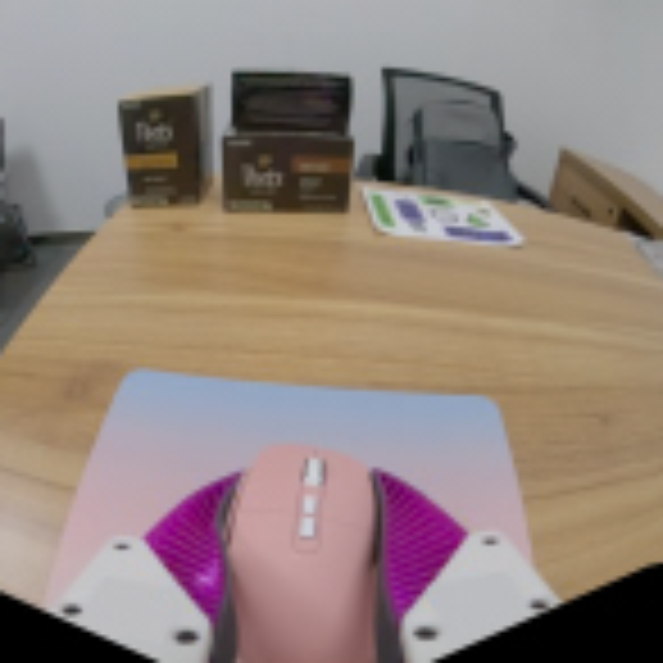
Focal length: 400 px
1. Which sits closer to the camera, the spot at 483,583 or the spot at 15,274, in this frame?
I'd say the spot at 483,583.
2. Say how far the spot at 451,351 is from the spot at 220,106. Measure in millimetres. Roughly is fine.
They're about 1524mm apart.
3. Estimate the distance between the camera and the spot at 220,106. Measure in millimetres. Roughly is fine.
The depth is 1386mm.
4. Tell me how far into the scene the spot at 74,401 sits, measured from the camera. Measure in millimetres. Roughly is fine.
Its depth is about 229mm.
